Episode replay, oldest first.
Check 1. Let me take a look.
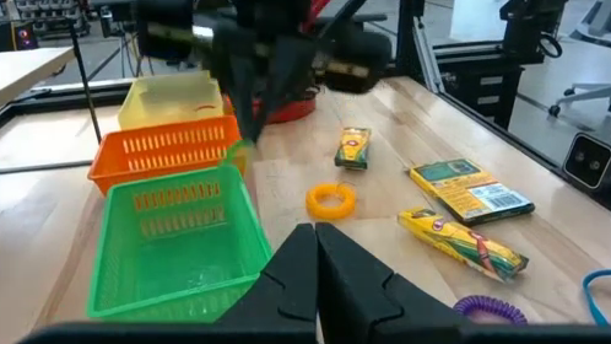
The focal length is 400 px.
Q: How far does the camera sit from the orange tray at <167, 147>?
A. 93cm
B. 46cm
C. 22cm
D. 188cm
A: B.
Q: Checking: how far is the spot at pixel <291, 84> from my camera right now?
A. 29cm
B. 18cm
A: A.
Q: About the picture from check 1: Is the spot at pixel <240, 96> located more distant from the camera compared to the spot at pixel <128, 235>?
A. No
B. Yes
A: A.
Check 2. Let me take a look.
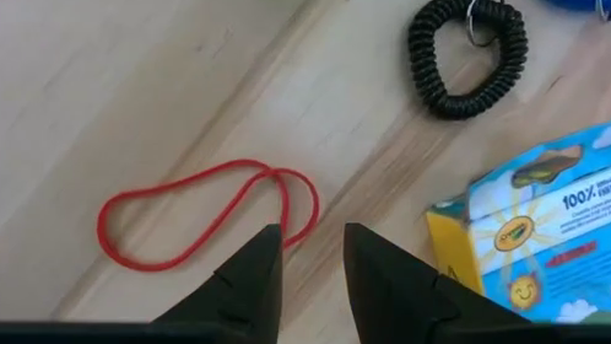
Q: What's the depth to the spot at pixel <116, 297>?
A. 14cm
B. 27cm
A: A.
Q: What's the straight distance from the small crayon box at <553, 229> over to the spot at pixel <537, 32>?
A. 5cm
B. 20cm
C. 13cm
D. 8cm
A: D.
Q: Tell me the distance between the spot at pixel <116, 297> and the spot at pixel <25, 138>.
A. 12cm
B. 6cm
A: B.
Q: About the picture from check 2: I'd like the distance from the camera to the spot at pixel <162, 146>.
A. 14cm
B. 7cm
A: A.
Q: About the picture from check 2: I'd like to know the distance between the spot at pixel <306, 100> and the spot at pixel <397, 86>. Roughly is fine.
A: 4cm
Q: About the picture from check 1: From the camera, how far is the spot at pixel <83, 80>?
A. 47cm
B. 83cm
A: A.
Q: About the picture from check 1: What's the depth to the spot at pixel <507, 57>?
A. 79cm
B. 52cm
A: A.
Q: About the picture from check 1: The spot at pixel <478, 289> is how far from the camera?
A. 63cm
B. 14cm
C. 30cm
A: C.
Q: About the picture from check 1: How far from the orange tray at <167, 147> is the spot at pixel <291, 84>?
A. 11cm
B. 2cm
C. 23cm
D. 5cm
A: C.
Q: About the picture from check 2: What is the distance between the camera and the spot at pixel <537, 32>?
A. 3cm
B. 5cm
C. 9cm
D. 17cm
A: D.
